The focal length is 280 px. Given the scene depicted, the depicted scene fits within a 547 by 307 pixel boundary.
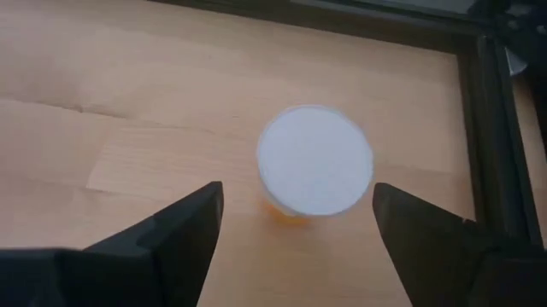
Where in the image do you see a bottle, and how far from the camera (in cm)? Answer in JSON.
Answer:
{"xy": [315, 160], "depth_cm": 11.2}

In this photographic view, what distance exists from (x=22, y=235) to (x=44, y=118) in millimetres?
72

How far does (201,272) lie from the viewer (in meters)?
0.085

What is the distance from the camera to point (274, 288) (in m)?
0.147

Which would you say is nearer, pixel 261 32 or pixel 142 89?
pixel 142 89

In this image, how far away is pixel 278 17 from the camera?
212 mm

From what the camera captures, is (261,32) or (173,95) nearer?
(173,95)

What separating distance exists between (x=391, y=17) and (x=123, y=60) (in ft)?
0.652

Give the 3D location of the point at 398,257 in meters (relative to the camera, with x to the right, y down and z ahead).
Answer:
(0.040, 0.033, 0.089)

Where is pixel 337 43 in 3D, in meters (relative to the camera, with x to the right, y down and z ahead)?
(0.048, -0.084, 0.210)

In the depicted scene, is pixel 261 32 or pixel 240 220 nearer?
pixel 240 220

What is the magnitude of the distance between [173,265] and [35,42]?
219 mm

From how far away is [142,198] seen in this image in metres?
0.160

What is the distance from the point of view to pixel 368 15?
20.8 centimetres

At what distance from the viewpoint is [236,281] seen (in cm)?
14.7

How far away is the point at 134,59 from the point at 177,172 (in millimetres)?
92

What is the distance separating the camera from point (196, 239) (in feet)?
0.261

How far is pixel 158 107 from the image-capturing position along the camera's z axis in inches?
7.15
